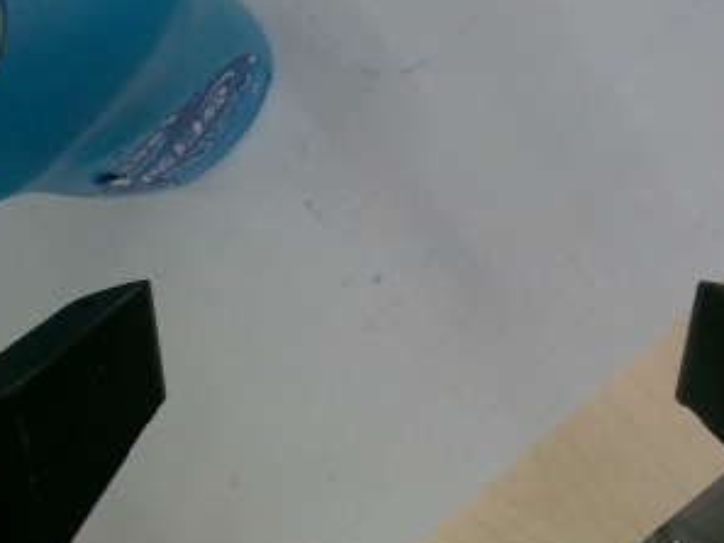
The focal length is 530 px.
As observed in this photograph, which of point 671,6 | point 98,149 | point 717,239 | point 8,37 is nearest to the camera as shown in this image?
point 8,37

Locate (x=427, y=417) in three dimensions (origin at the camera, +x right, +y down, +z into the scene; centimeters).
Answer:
(3.6, 8.0, 29.1)

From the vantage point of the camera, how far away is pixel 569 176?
269 millimetres

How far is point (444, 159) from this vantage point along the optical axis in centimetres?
26.4

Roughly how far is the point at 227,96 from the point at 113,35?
0.305 ft

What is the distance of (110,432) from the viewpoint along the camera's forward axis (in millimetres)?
79

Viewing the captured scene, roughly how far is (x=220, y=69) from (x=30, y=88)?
0.081 meters

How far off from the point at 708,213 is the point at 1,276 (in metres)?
0.365

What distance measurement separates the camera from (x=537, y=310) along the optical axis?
28.2 cm

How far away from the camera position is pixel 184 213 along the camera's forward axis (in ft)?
0.864

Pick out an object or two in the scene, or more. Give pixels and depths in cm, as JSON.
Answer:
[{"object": "bottle", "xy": [84, 91], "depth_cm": 10.4}]

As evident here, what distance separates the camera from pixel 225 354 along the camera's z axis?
279 mm

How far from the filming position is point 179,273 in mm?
269

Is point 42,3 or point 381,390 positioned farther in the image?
point 381,390

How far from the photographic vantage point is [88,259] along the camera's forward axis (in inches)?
10.46

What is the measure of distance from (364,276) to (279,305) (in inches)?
1.83

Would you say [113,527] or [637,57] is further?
[113,527]

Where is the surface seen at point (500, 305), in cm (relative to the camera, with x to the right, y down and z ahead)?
(7.4, 1.8, 28.0)
